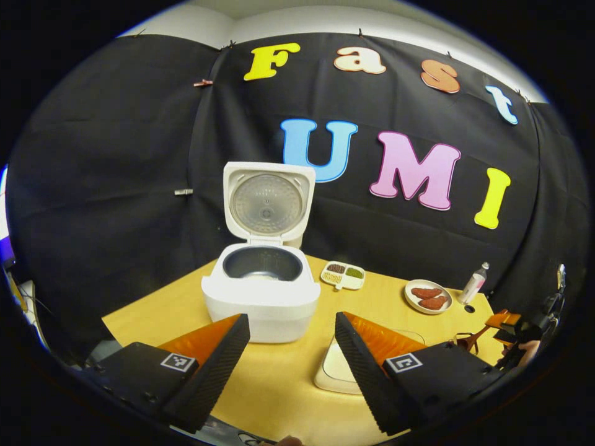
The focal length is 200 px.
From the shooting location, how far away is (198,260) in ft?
3.442

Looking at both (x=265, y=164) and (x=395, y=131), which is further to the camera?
(x=395, y=131)

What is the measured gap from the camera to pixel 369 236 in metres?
0.797

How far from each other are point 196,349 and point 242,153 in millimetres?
941

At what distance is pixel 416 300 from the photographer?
1.819ft

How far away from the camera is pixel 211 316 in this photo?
0.339 meters

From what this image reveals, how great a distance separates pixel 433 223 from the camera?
2.274 feet

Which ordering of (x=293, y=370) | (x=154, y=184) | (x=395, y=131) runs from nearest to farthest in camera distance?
(x=293, y=370) < (x=395, y=131) < (x=154, y=184)

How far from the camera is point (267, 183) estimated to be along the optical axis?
0.507 m

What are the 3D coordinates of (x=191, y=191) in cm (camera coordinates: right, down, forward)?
(-57.0, -19.6, 95.3)

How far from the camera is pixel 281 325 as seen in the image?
0.336 m

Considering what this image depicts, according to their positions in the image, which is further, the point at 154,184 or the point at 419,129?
the point at 154,184

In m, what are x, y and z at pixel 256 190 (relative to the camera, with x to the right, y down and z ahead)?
(-0.110, -0.100, 0.517)

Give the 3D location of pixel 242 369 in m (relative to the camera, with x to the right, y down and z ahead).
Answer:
(-0.111, 0.344, 0.290)

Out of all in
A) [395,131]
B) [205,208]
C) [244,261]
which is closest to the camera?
[244,261]

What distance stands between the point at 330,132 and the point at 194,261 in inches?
42.41

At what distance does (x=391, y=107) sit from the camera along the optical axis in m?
0.619

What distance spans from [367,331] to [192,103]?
4.016 feet

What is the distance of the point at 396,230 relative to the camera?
2.473ft

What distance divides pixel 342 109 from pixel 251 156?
47.9 centimetres

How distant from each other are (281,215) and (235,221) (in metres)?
0.136

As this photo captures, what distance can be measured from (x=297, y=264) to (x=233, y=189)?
11.16 inches

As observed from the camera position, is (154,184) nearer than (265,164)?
No
